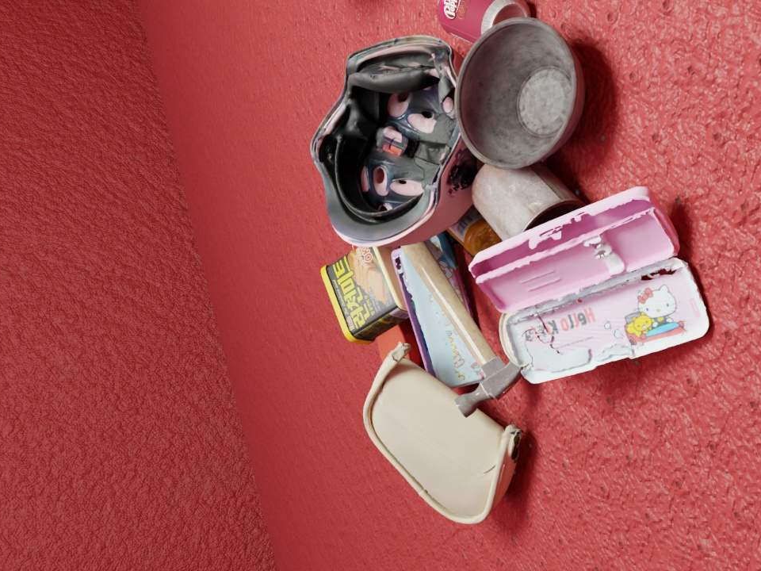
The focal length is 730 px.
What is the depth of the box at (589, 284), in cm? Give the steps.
Edges: (501, 343), (689, 267)
Real size ≈ 19.4 cm
Apparent size = sqrt((689 - 501)^2 + (343 - 267)^2) = 203 px
Depth = focal length * real size / apparent size = 730 * 19.4 / 203 = 69.8 cm
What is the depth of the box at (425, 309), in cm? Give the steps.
Edges: (428, 242), (472, 384)
Real size ≈ 21.1 cm
Apparent size = sqrt((472 - 428)^2 + (384 - 242)^2) = 149 px
Depth = focal length * real size / apparent size = 730 * 21.1 / 149 = 103.4 cm
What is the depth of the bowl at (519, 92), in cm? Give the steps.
Edges: (520, 17), (520, 168)
Real size ≈ 15.3 cm
Apparent size = 168 - 17 = 151 px
Depth = focal length * real size / apparent size = 730 * 15.3 / 151 = 74.0 cm
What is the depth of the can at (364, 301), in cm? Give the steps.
Edges: (351, 250), (382, 334)
Real size ≈ 13.4 cm
Apparent size = sqrt((382 - 351)^2 + (334 - 250)^2) = 90 px
Depth = focal length * real size / apparent size = 730 * 13.4 / 90 = 108.7 cm
